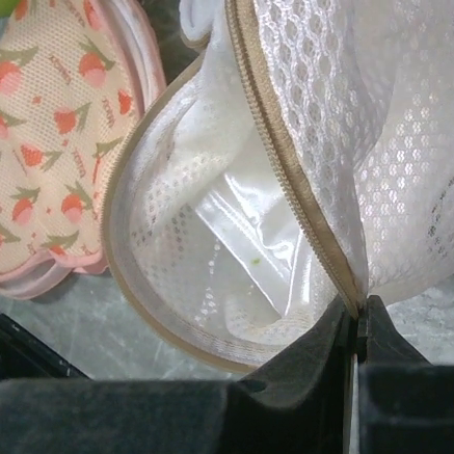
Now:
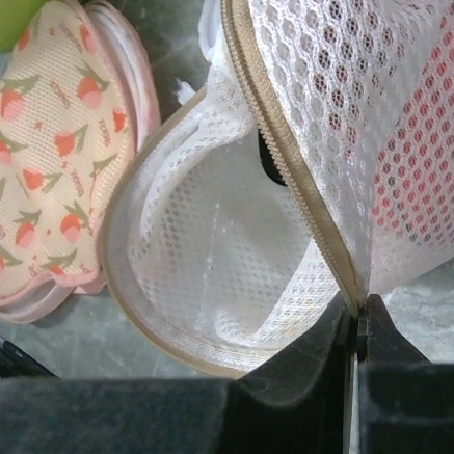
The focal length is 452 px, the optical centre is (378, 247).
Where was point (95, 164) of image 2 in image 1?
[98, 145]
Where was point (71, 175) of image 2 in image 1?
[72, 154]
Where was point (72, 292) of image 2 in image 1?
[72, 271]
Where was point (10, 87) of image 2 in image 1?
[7, 58]
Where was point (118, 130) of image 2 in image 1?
[124, 112]
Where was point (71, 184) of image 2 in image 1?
[72, 163]
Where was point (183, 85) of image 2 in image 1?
hidden
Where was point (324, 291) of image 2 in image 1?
hidden
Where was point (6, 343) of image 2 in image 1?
[2, 316]
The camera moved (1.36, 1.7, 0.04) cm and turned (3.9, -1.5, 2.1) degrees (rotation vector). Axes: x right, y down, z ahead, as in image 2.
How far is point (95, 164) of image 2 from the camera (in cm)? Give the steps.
In image 1: (98, 145)
Lens distortion: small
Without the rotation = (98, 145) rotated by (-3.9, 1.5, -2.1) degrees = (114, 188)
Disparity in y = 188 - 164 = 24 px
Pixels from centre = 188 - 247 = -59 px
Depth = (focal length × move down - pixels from centre × move ahead) / disparity = (452 × 1.7 - (-59) × 0.04) / 24 = (768.4 - (-2.36)) / 24 = 770.76 / 24 = 32.1 cm
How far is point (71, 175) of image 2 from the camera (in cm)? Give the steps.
In image 1: (72, 154)
Lens distortion: small
Without the rotation = (72, 154) rotated by (-3.9, 1.5, -2.1) degrees = (90, 198)
Disparity in y = 198 - 175 = 23 px
Pixels from centre = 198 - 247 = -49 px
Depth = (focal length × move down - pixels from centre × move ahead) / disparity = (452 × 1.7 - (-49) × 0.04) / 23 = (768.4 - (-1.96)) / 23 = 770.36 / 23 = 33.5 cm
